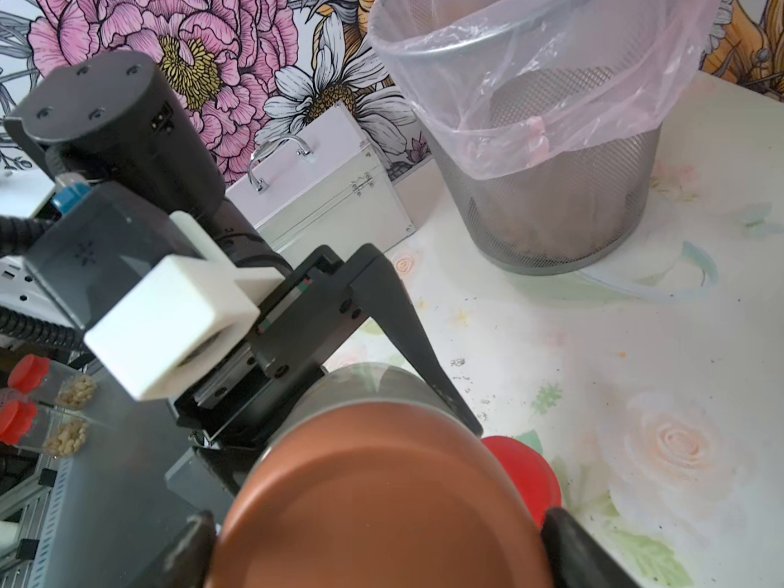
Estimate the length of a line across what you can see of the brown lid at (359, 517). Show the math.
Actual span: about 6.6 cm
Endpoints: (227, 517), (530, 517)
Span in the image = 530 - 227 = 303 px
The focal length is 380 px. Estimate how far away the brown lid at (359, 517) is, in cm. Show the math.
Depth = focal length * actual span / span in the image = 380 * 6.6 / 303 = 8.3 cm
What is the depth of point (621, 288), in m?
0.414
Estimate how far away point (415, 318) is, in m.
0.158
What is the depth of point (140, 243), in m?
0.094
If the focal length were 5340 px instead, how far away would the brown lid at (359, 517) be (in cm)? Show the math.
Depth = focal length * actual span / span in the image = 5340 * 6.6 / 303 = 116.3 cm
